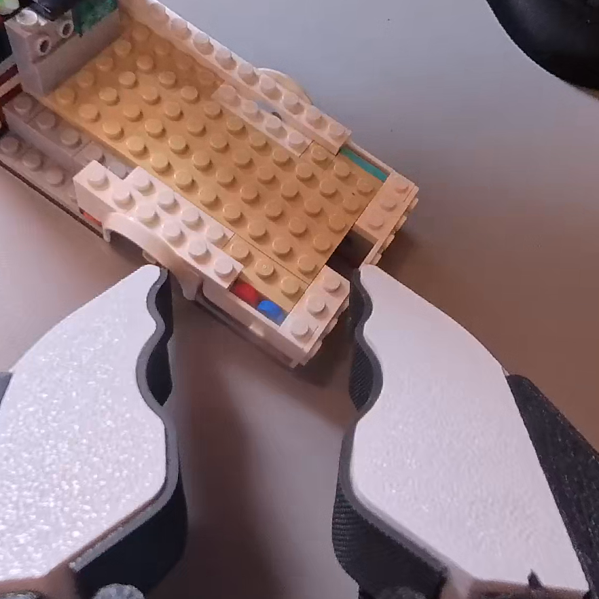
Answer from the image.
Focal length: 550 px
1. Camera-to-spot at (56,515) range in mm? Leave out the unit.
66
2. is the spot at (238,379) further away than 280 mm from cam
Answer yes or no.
No.
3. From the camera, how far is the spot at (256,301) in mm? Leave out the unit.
142
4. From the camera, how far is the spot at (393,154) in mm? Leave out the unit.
195
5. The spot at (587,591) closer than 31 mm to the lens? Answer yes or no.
No.
